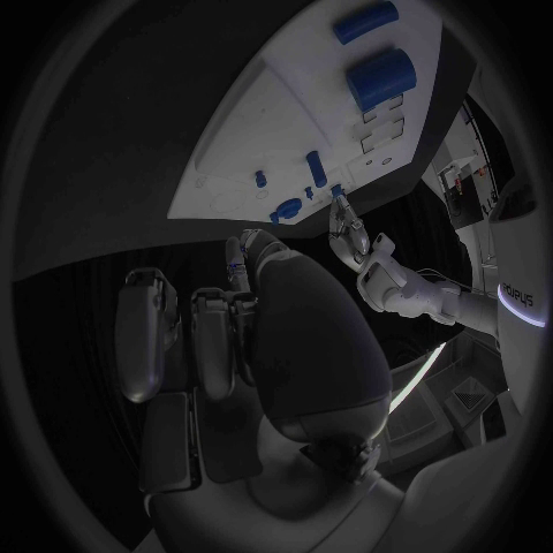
Estimate the camera's range to point (361, 194). (in cm) No need to be exact. Leave out the unit.
42
Estimate the camera's range to point (247, 166). (in cm) No need to be exact. Leave out the unit.
16
Estimate the camera's range to point (247, 197). (in cm) No need to be exact. Leave out the unit.
25
Estimate the camera's range to point (181, 182). (in cm) No need to be exact. Leave out the unit.
16
Estimate the camera's range to point (177, 153). (in cm) No need to be exact. Leave out the unit.
12
Estimate the camera's range to point (373, 120). (in cm) No need to be exact. Leave out the unit.
13
Find the depth of point (228, 115). (in cm) No need to be exact. Leave out the unit.
9
